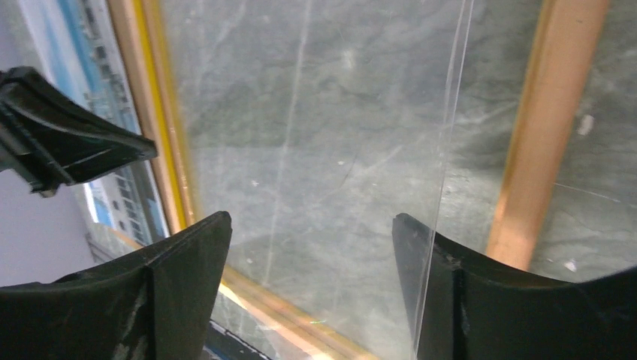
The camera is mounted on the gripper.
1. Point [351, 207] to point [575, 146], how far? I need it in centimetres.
It's about 12.9 centimetres.
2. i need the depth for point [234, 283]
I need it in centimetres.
It's roughly 36.7 centimetres from the lens.
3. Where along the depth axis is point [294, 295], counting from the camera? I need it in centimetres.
Approximately 30.4 centimetres.
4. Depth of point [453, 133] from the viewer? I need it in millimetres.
I'd estimate 167 millimetres.
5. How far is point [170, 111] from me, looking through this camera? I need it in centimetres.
The camera is 32.6 centimetres from point [170, 111].
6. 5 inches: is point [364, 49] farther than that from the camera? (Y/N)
Y
